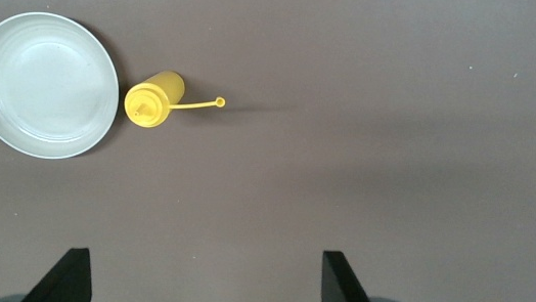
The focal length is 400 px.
How much must you move, and which ways, to put your fingers on the yellow squeeze bottle near x=149, y=100?
(a) left by 2.9 inches, up by 1.8 inches, forward by 9.7 inches (b) right by 2.9 inches, down by 1.8 inches, forward by 9.7 inches (c) right by 2.9 inches, up by 1.8 inches, forward by 9.7 inches (d) left by 2.9 inches, down by 1.8 inches, forward by 9.7 inches

(a) left by 2.9 inches, up by 1.8 inches, forward by 9.7 inches

